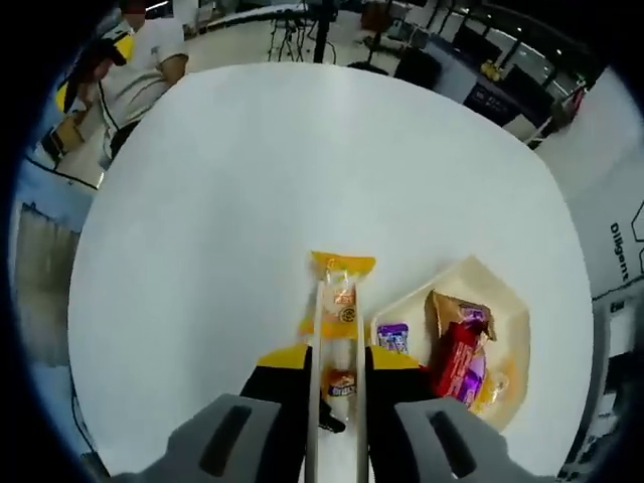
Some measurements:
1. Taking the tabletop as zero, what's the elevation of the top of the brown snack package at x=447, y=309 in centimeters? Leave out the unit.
3.1
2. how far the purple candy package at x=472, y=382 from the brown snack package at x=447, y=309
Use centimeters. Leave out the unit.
7.3
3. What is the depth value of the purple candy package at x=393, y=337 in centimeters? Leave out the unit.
14.8
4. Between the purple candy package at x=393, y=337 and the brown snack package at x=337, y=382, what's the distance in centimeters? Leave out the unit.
5.5
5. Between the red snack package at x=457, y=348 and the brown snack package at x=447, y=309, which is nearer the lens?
red snack package
